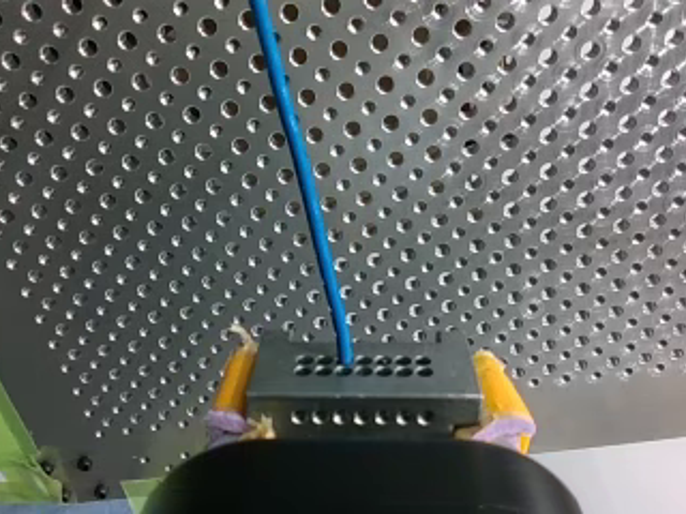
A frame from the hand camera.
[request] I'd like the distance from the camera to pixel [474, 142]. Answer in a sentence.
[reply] The depth is 34.7 cm.
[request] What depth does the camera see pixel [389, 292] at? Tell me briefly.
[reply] Looks like 39.0 cm.
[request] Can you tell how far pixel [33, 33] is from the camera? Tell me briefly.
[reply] Estimated at 31.8 cm.
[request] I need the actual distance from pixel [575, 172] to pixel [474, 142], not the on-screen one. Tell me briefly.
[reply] 5.7 cm or so.
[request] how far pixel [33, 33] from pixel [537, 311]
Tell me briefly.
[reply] Close to 31.3 cm.
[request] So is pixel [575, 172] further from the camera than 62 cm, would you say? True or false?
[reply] False
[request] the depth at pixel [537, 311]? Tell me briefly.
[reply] 39.5 cm.
